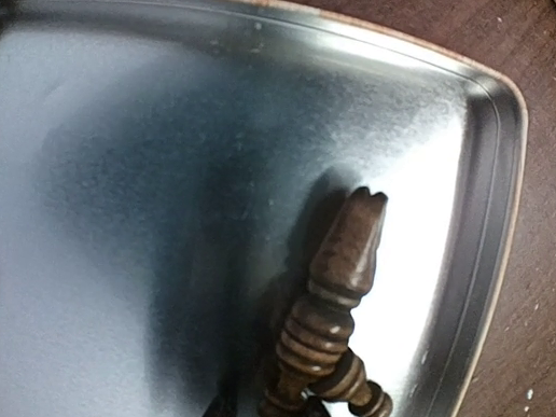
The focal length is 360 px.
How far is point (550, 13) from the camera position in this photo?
0.317ft

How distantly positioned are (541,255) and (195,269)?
11.1cm

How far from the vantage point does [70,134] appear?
83mm

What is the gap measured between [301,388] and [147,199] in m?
0.060

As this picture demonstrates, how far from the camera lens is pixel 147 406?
0.295 feet

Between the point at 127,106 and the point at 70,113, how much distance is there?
16 millimetres

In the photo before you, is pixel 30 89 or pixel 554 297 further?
pixel 554 297

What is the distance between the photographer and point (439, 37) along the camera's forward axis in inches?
3.66

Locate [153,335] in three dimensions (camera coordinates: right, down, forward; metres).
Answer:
(-0.033, 0.034, 0.089)

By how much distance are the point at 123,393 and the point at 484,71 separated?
134 mm

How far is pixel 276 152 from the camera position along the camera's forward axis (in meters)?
0.089

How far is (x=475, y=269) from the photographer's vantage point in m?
0.097

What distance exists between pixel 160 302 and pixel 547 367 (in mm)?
143

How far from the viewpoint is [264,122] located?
8.8 cm

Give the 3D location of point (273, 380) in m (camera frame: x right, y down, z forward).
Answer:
(-0.001, 0.043, 0.084)

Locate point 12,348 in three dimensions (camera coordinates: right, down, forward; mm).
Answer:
(-81, 42, 85)

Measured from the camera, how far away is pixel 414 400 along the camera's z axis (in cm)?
9.8

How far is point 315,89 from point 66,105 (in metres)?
0.065

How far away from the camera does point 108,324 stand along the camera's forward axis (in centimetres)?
8.8

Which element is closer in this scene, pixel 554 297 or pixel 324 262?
pixel 324 262
